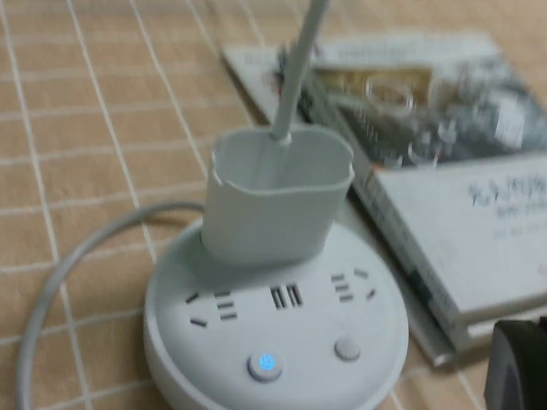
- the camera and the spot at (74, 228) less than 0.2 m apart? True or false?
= false
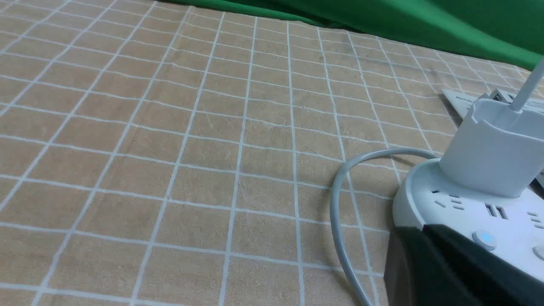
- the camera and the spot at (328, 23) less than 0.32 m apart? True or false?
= false
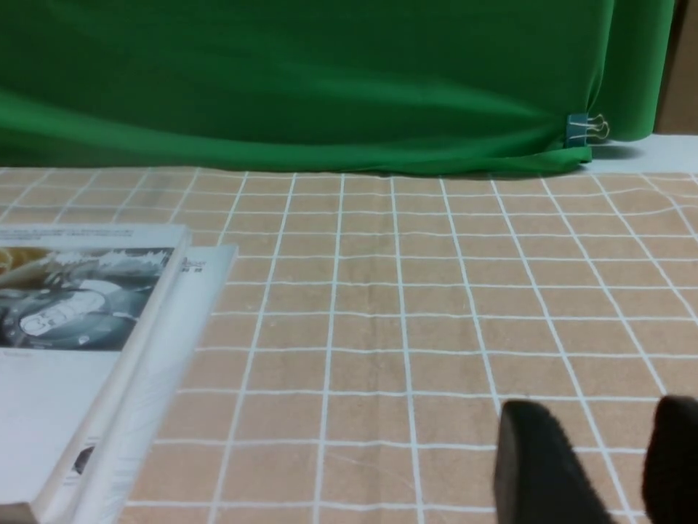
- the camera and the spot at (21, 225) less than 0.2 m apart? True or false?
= false
